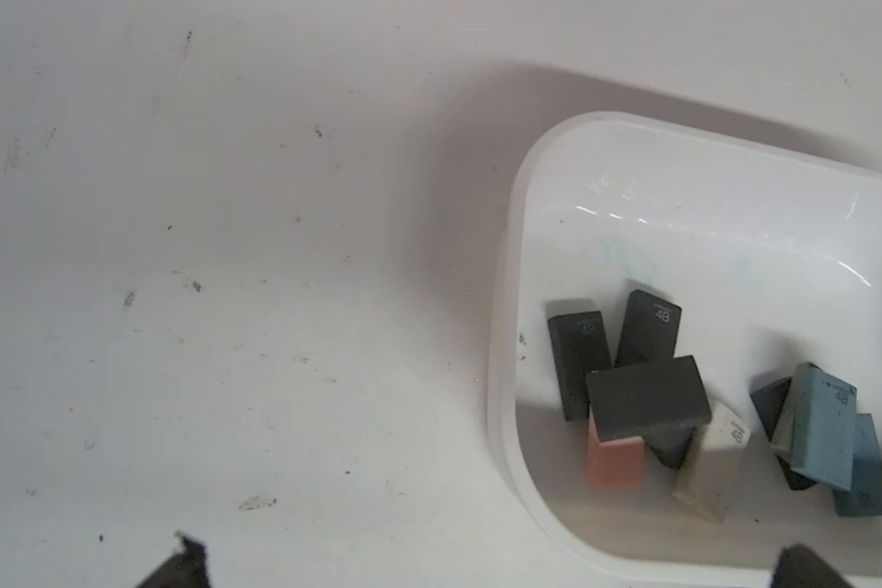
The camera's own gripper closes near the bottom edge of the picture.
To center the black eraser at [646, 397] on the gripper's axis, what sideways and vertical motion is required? To center the black eraser at [646, 397] on the tool axis, the gripper moves 6.5cm to the right and 6.8cm down.
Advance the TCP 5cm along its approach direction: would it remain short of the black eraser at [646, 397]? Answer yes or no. Yes
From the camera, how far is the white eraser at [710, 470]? The white eraser at [710, 470] appears at a camera distance of 25.8cm.
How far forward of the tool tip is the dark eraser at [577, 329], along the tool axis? In the pointing direction, the distance still to close between the jaws and the dark eraser at [577, 329] is 15.9cm.
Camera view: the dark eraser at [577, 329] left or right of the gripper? The lateral correction needed for the dark eraser at [577, 329] is to the right.
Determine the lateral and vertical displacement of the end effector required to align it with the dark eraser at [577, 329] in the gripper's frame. The in-plane displacement from the gripper axis to the dark eraser at [577, 329] amounts to 4.3cm to the right and 6.5cm down.
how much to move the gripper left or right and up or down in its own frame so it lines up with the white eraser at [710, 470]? Aligning the claw with the white eraser at [710, 470] in the tool frame takes 10.0cm to the right and 11.2cm down.
